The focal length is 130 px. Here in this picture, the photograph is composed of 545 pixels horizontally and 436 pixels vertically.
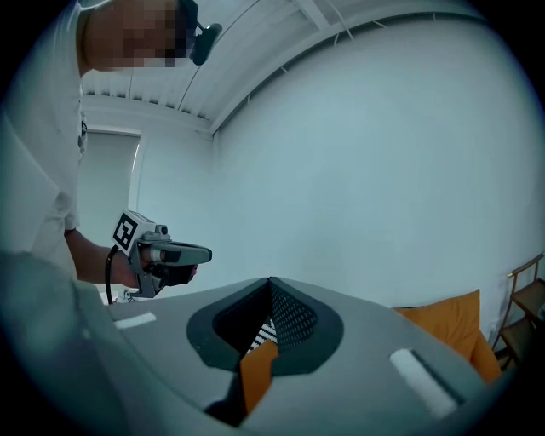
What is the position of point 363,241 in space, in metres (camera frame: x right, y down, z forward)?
(0.491, 0.140, 0.605)

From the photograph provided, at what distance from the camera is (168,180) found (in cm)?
125.5

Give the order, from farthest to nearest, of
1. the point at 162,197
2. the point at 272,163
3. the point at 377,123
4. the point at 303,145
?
the point at 162,197 → the point at 272,163 → the point at 303,145 → the point at 377,123

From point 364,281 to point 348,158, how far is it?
27.79 inches

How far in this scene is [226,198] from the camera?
1.50m

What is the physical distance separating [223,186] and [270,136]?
0.85m

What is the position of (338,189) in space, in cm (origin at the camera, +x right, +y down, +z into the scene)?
(38.8, -15.4, 69.8)

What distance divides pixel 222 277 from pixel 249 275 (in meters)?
0.55

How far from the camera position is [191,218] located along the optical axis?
141.2 cm

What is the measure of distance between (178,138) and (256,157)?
4.047 ft

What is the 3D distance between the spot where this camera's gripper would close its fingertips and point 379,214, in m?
0.71

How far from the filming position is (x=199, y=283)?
4.362 ft

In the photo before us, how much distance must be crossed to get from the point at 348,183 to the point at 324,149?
0.905 ft

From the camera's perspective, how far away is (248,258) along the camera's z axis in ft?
4.15

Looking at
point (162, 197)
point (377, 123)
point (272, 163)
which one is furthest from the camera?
point (162, 197)

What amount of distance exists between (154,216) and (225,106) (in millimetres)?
1673

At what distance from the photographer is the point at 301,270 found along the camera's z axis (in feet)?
2.86

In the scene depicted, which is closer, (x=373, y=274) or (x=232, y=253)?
(x=373, y=274)

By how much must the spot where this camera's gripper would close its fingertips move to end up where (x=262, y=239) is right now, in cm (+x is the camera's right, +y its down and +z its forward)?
(-8.0, 16.1, 102.2)

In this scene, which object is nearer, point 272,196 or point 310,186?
point 310,186

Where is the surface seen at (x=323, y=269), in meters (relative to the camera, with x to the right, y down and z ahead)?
(0.327, 0.347, 0.761)

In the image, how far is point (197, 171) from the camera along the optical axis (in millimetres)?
1533

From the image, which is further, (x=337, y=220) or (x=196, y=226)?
(x=196, y=226)

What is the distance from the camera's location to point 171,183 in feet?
4.21

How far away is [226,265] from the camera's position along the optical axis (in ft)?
5.10

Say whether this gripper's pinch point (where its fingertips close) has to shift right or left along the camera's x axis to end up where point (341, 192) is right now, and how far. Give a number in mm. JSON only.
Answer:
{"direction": "right", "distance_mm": 405}

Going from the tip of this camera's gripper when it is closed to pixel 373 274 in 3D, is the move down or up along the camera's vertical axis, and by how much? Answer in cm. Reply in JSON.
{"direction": "down", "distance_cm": 26.7}
